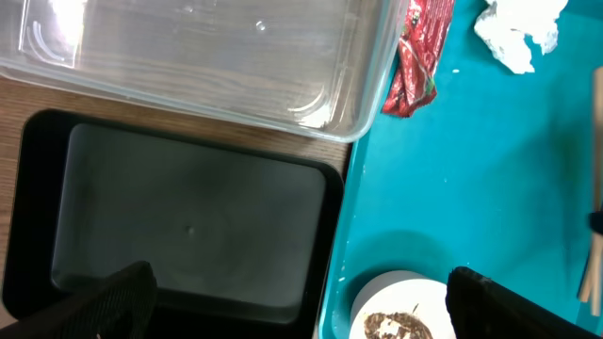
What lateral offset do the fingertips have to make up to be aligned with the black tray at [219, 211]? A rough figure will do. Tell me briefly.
From here, 8 cm to the left.
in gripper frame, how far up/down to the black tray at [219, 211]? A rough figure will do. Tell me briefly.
The gripper should go 10 cm down.
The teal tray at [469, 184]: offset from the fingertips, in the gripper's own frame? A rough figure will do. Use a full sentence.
Move 17 cm to the right, 8 cm down and 21 cm forward.
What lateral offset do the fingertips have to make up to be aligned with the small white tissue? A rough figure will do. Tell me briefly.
From here, 19 cm to the right.
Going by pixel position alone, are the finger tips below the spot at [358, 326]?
No.
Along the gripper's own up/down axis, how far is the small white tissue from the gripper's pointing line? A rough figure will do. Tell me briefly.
Jog 8 cm up.
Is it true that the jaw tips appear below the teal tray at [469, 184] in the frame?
Yes.
